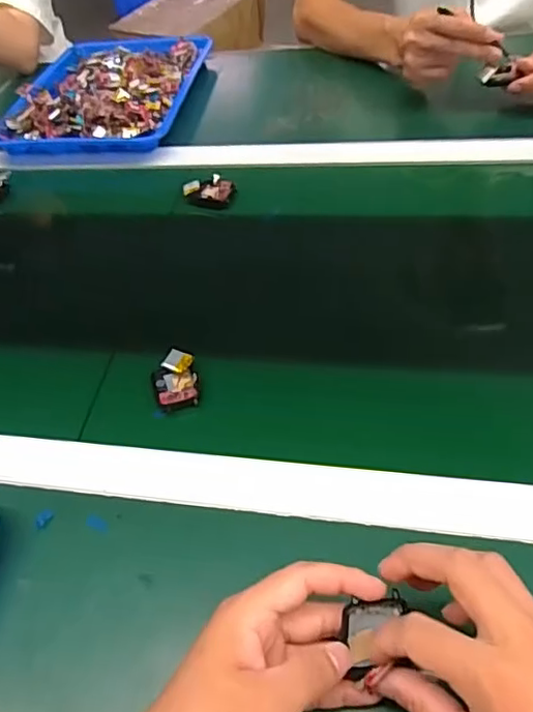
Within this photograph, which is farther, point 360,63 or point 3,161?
point 360,63

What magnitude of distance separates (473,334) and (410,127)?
0.423 m

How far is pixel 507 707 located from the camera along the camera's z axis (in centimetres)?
25.1

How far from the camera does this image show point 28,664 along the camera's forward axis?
1.204 feet

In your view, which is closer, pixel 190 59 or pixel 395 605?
pixel 395 605

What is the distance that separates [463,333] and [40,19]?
34.62 inches

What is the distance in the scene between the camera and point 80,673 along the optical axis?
0.362 m

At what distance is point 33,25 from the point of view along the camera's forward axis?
89.4 centimetres

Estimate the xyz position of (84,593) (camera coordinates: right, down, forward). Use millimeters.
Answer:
(-121, 158, 392)

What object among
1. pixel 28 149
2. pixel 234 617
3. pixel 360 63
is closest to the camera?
pixel 234 617

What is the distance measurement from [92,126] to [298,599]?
0.637 metres

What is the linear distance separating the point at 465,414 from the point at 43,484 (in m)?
0.405

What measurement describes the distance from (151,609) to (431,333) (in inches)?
33.15

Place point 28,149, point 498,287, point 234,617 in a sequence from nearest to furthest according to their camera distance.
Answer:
point 234,617
point 28,149
point 498,287

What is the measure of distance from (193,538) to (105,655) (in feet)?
0.290

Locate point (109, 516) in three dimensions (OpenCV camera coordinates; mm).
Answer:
(-111, 114, 417)

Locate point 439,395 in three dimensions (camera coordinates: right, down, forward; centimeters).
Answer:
(17.6, 4.1, 62.2)

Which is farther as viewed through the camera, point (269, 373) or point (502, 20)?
point (502, 20)

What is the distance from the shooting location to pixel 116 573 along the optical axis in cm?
39.7

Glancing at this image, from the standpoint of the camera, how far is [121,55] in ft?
2.834

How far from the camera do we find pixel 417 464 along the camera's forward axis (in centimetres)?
62.3

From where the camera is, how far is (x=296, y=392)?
640 mm

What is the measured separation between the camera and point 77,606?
0.386 metres
